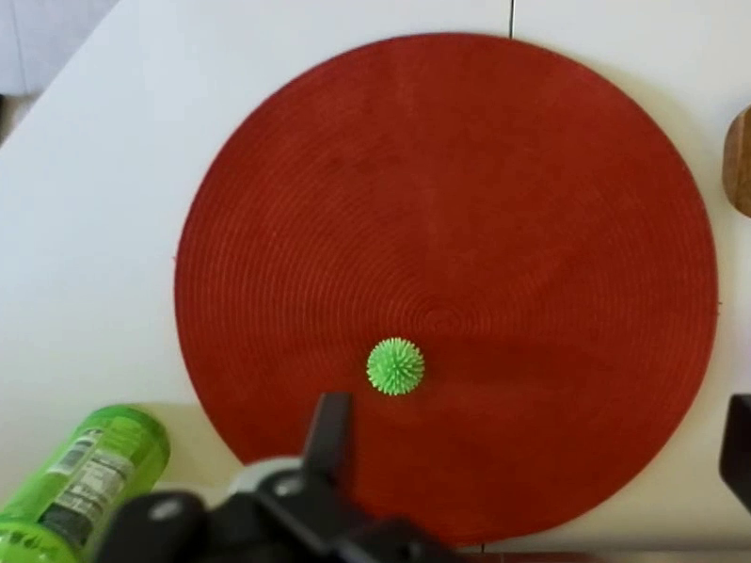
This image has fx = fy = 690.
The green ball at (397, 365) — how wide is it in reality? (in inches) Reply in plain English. The estimated width of the green ball at (397, 365) is 1.5 inches.
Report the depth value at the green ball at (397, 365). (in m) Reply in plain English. The green ball at (397, 365) is at a depth of 0.454 metres.
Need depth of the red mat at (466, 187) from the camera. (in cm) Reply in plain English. Measured from the camera, the red mat at (466, 187) is 45.0 centimetres away.
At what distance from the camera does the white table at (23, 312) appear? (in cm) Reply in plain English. From the viewpoint of this photo, the white table at (23, 312) is 49.1 centimetres away.
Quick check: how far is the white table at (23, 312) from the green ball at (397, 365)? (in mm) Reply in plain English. The segment joining the white table at (23, 312) and the green ball at (397, 365) has a length of 271 millimetres.
